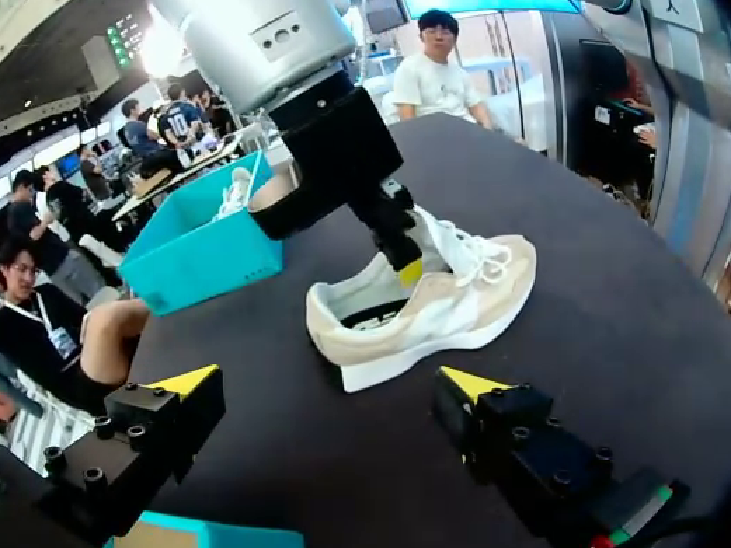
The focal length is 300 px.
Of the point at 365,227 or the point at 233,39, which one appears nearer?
the point at 233,39

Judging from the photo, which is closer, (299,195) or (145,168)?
(299,195)

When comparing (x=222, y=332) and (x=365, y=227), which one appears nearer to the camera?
(x=222, y=332)

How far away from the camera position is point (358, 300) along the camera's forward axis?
0.325 m

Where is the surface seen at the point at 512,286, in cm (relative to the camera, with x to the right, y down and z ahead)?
(16.3, 1.5, 30.0)

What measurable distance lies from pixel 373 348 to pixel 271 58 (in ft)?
0.818

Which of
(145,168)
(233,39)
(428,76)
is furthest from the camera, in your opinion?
(145,168)

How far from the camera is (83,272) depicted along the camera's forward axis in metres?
1.396

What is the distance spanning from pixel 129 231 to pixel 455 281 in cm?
301.4

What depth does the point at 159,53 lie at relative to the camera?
132.74 inches

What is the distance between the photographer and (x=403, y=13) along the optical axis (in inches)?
156.95

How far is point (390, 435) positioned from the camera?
0.268 m

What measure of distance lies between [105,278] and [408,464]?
2.489m

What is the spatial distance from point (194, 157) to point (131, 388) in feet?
7.901

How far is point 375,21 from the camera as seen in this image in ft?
13.951

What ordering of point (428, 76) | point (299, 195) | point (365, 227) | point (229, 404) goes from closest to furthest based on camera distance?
point (299, 195) < point (229, 404) < point (365, 227) < point (428, 76)

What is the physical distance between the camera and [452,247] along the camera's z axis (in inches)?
10.11

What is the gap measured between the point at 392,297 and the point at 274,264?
253mm

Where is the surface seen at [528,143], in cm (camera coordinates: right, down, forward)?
(121.3, -91.3, 177.5)

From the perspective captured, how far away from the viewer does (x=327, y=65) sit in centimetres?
13.8

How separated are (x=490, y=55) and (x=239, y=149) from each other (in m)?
3.269

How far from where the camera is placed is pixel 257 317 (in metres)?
0.441

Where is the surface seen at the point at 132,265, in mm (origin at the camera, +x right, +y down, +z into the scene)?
(-417, -10, 416)
